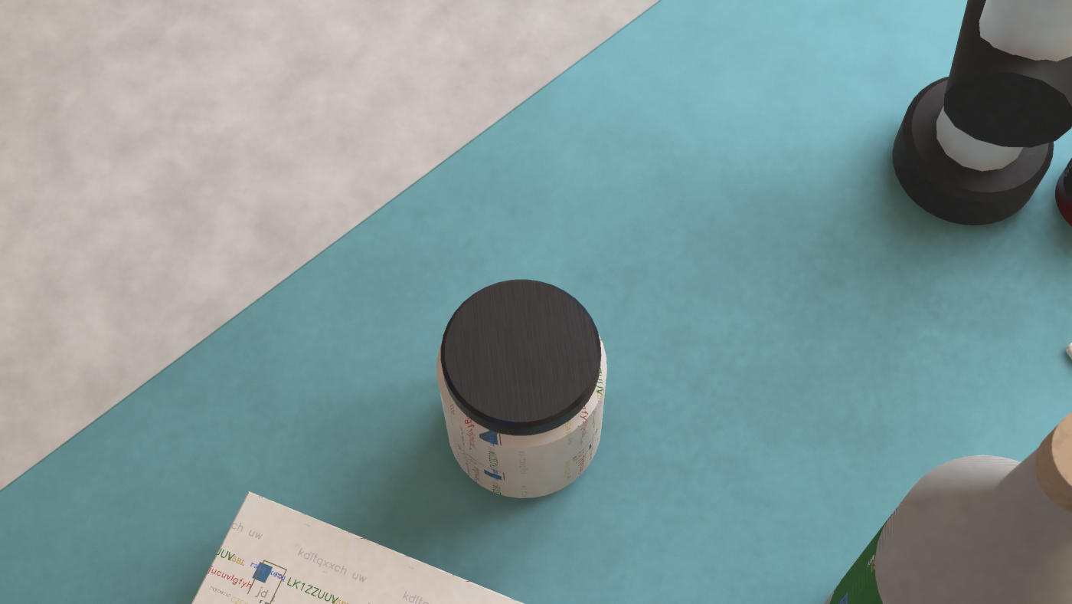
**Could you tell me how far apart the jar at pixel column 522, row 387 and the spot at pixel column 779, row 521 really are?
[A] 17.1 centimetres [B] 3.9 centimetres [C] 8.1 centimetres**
A

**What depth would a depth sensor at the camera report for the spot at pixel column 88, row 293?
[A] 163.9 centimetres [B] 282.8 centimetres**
A

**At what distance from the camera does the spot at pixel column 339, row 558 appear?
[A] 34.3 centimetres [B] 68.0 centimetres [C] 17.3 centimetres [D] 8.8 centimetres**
B

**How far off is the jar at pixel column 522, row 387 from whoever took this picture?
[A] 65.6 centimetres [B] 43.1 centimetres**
A

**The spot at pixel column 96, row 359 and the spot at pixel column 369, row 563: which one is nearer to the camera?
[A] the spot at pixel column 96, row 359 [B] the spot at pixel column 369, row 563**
B

